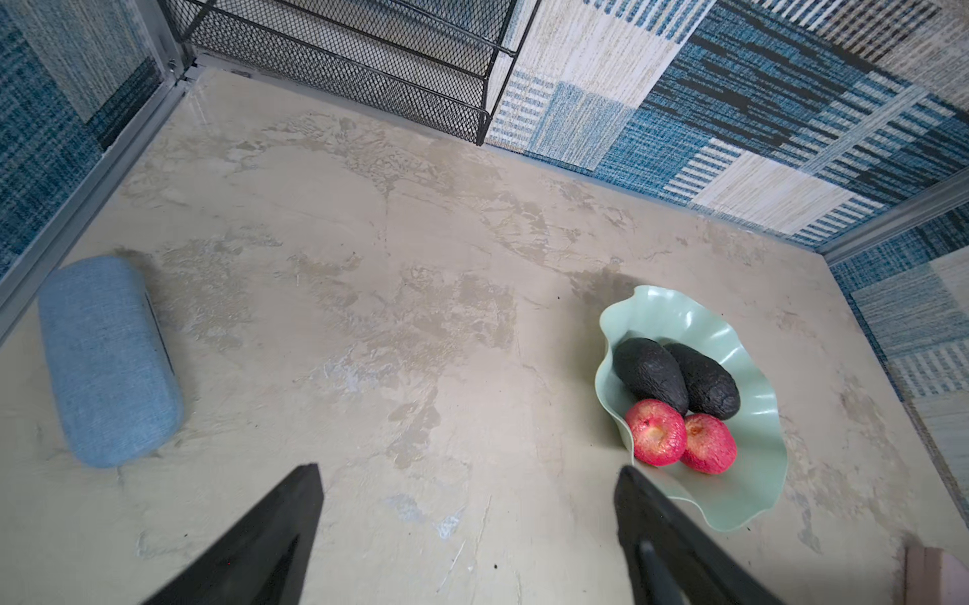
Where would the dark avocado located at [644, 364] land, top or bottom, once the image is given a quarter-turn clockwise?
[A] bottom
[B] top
A
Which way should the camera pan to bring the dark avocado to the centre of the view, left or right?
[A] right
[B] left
A
